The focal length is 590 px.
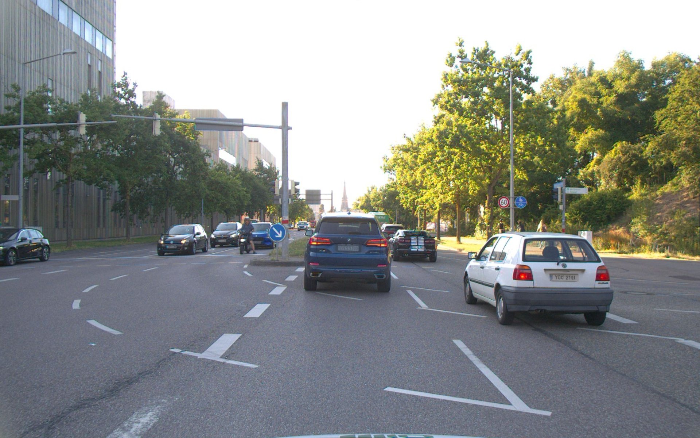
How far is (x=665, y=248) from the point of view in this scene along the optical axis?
102 feet

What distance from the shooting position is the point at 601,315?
912 cm

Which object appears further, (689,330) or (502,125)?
(502,125)

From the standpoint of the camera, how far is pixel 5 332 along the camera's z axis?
8.35 meters

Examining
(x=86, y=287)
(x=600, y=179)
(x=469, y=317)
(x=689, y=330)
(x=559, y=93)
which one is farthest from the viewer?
(x=559, y=93)

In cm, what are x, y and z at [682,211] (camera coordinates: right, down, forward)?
(1888, -22, 3400)

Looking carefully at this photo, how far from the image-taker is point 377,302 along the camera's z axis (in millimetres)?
11620

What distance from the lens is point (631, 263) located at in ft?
81.0

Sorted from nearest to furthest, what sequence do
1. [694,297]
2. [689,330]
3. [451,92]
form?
[689,330], [694,297], [451,92]

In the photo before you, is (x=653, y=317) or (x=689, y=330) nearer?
(x=689, y=330)

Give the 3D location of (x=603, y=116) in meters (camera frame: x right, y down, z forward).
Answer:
(20.33, -7.73, 48.30)

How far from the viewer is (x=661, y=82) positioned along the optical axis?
160ft

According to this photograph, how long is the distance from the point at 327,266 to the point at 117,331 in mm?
4757

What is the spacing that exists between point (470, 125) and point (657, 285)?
1912 cm

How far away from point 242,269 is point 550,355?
1353 centimetres

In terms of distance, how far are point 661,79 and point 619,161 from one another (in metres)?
12.3

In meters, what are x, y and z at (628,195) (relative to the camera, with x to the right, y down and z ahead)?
(18.50, -1.32, 39.89)

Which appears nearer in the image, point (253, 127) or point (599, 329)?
point (599, 329)

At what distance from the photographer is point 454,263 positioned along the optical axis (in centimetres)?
2456

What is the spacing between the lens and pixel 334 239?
12.2 metres

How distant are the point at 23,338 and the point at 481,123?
32762 mm

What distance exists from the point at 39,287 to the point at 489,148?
26074 mm

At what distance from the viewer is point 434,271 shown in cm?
2055
